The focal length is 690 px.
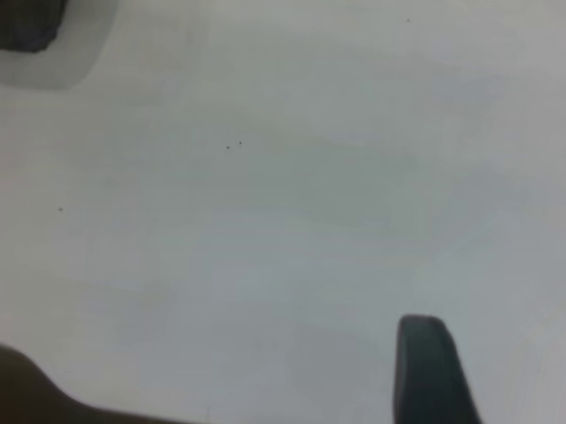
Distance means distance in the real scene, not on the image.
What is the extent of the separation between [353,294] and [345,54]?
174 mm

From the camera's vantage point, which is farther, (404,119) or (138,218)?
(404,119)

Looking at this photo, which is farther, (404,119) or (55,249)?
(404,119)

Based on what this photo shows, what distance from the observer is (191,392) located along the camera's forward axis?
0.402m

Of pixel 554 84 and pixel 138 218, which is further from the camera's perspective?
pixel 554 84

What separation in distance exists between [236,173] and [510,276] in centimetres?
18.4

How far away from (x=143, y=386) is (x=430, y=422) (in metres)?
0.334

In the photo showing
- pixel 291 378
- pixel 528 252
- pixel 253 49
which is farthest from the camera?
pixel 253 49

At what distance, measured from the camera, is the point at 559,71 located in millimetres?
492

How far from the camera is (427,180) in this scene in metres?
0.457

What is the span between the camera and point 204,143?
1.501 ft

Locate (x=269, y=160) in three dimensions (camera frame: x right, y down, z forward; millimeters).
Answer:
(-9, -34, 456)

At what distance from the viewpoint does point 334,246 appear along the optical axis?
43.7 cm

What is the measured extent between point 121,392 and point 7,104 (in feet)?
0.674

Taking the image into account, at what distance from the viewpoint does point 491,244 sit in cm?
44.3

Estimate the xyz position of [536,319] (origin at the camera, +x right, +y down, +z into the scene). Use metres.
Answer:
(0.154, 0.065, 0.428)

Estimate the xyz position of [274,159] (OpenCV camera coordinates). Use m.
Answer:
(-0.006, -0.035, 0.456)

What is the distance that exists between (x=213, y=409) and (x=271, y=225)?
11.6 cm

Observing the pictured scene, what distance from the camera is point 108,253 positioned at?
42.8cm

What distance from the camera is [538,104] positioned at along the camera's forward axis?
481mm

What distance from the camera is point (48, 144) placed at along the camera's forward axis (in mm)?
451

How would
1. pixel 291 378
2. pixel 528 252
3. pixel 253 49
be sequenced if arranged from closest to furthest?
pixel 291 378 < pixel 528 252 < pixel 253 49

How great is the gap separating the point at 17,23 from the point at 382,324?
291 mm
